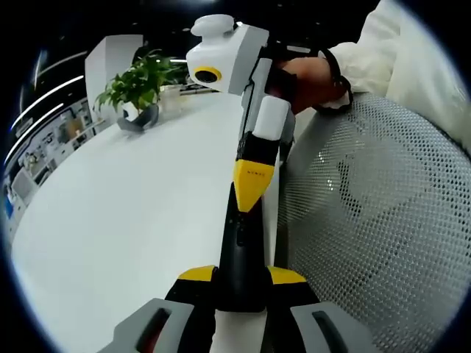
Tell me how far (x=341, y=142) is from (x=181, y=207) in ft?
0.697

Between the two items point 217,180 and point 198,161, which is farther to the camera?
point 198,161

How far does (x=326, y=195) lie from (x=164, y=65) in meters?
0.689

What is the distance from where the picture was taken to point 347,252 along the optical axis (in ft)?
0.344

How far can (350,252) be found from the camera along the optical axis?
0.102 m

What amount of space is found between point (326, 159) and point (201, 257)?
176mm

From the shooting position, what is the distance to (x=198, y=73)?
0.378 feet

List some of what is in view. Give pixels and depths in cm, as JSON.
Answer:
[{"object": "white table", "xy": [140, 213], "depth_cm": 17.8}, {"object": "potted plant", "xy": [140, 92], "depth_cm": 41.4}, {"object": "black remote control", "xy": [239, 246], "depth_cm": 11.2}]

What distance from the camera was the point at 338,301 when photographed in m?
0.086

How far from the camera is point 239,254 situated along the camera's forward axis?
108mm

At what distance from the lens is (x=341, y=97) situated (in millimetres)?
130

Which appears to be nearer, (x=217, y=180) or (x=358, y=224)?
(x=358, y=224)

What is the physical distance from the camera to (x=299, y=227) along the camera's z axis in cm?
17.0

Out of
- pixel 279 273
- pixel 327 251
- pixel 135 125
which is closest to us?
pixel 279 273

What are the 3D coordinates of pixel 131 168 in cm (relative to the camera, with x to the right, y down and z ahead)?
(-23.8, -4.1, 26.7)

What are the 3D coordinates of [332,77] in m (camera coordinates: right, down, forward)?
(0.092, -0.114, 0.110)

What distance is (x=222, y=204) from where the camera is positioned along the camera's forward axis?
192 mm

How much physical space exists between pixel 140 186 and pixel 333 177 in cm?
28.1
